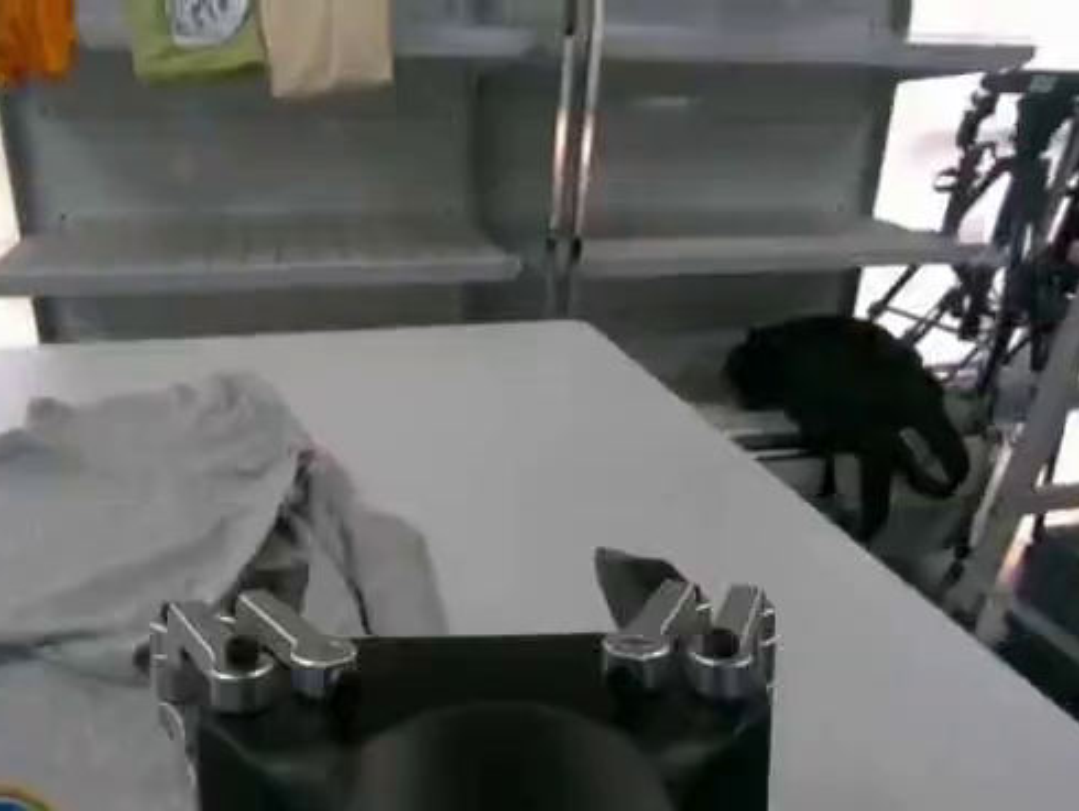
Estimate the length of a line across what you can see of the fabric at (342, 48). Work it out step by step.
Actual size ≈ 18.5 cm
Edges: (267, 48), (390, 48)
Size in the image = 390 − 267 = 123 px
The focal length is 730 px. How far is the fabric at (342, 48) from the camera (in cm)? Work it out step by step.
Depth = focal length × actual size ÷ size in the image = 730 × 18.5 ÷ 123 = 109.8 cm
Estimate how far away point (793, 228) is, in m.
1.588
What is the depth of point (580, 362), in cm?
67.6
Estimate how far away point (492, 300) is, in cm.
152.0
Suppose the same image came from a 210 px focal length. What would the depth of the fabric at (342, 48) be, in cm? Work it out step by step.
Depth = focal length × actual size ÷ size in the image = 210 × 18.5 ÷ 123 = 31.6 cm
